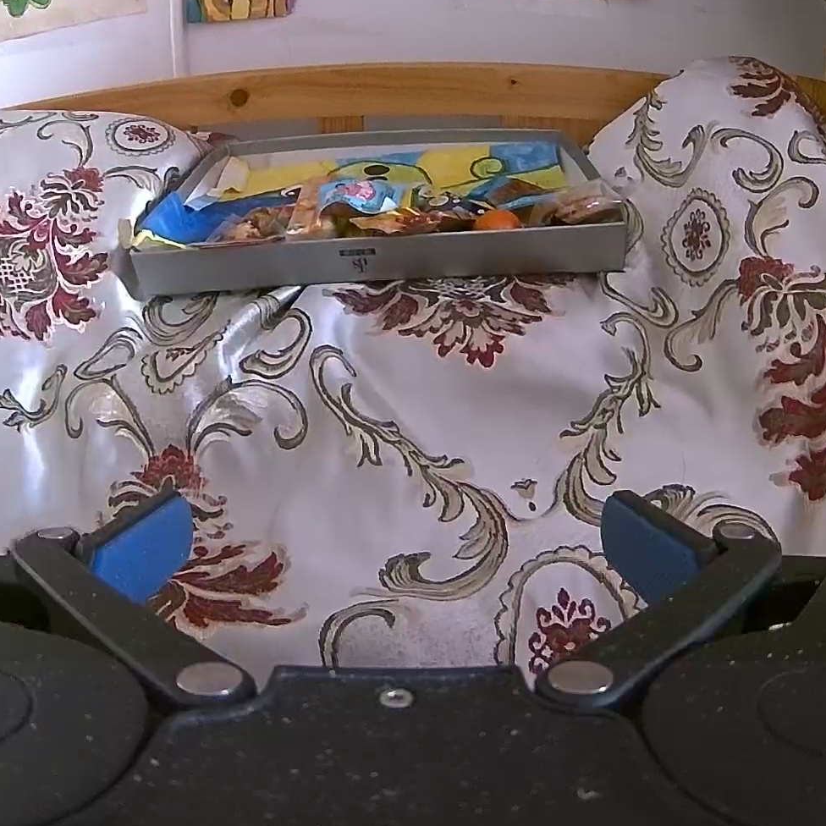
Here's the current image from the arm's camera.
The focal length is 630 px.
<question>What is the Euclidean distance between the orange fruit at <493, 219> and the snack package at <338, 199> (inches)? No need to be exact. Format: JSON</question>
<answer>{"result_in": 4}</answer>
